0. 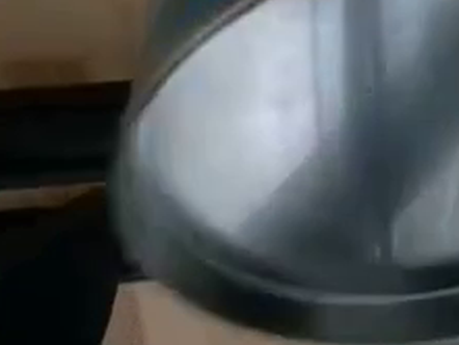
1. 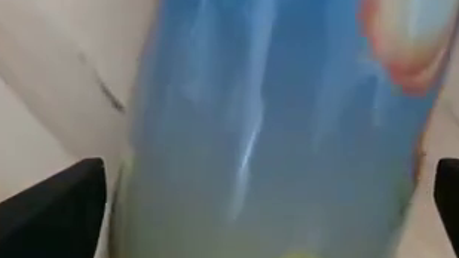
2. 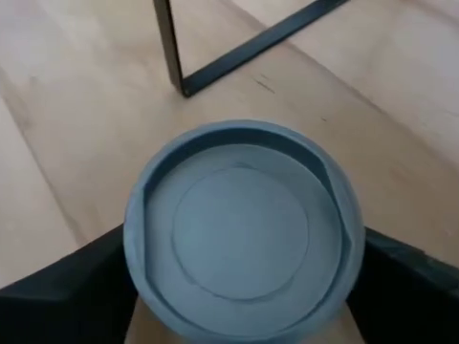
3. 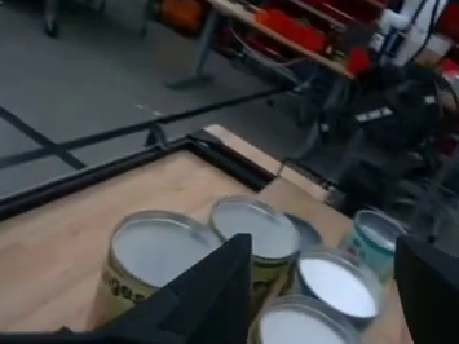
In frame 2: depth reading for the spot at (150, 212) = 9cm.
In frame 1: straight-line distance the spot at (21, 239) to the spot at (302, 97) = 5cm.
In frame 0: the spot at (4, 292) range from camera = 8cm.
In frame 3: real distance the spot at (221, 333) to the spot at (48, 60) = 341cm.
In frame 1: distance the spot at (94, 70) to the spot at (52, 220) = 8cm.
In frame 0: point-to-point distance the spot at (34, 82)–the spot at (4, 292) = 12cm.
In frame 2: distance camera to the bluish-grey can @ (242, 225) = 9cm.
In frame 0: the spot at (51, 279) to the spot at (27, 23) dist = 10cm.
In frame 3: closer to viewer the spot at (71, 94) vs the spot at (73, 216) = The spot at (73, 216).
